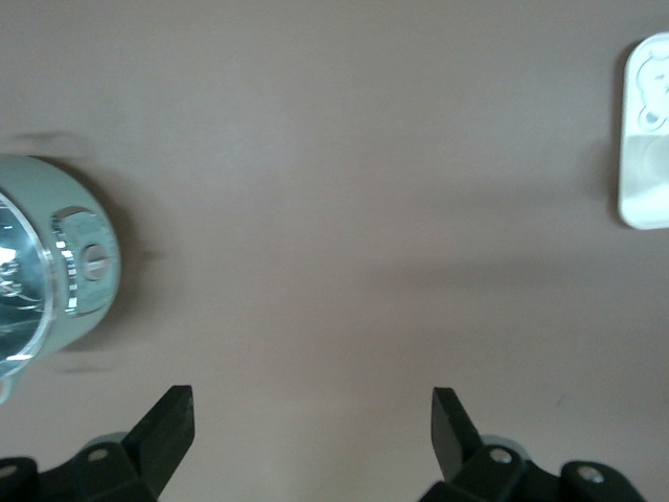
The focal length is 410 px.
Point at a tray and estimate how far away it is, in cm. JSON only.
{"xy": [648, 136], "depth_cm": 48.2}
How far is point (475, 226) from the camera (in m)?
0.513
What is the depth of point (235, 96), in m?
0.490
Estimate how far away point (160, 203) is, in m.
0.519
